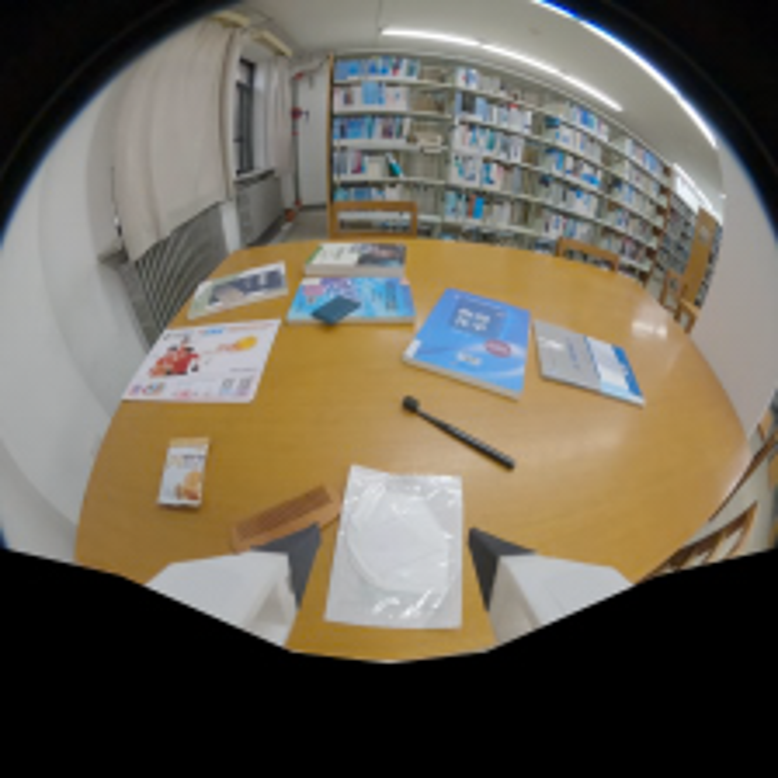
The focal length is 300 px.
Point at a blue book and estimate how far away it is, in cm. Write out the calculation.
Location: (470, 338)
Edge pixels: (426, 323), (525, 356)
Apparent size = √((525 - 426)² + (356 - 323)²) = 104 px
Physical size ≈ 19.9 cm
Distance from the camera = focal length × physical size / apparent size = 300 × 19.9 / 104 = 57.4 cm
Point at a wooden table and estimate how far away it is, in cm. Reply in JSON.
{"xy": [609, 470], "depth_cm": 36.7}
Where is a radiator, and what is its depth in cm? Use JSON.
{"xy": [175, 262], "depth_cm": 143.2}
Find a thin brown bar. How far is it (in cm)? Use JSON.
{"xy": [283, 515], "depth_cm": 32.0}
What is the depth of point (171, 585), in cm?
5.8
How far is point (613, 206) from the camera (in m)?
2.006
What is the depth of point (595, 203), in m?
1.992
